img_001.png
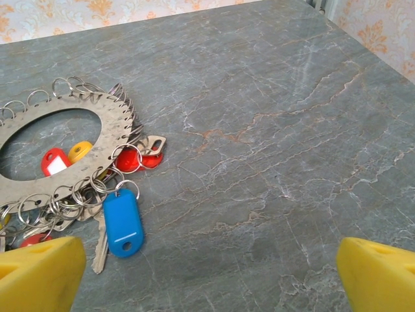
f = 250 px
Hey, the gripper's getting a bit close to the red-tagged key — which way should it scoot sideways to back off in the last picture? right
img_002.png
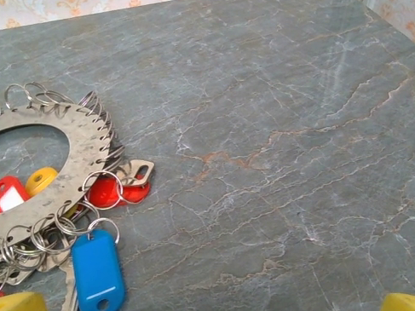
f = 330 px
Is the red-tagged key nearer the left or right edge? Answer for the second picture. left
